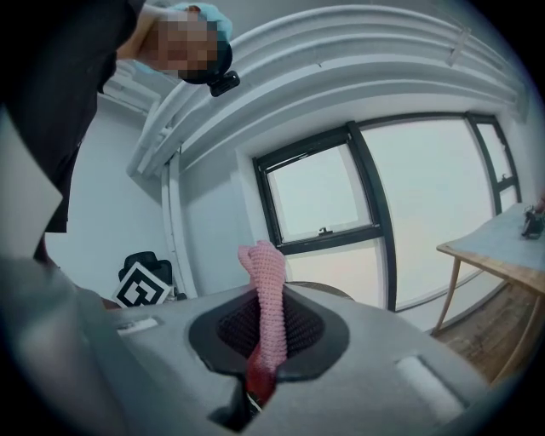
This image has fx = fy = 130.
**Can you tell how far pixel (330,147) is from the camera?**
Roughly 93.2 centimeters from the viewpoint.

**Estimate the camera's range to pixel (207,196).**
It's about 105.9 centimeters away.

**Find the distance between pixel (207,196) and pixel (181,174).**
It's about 57.3 centimeters.

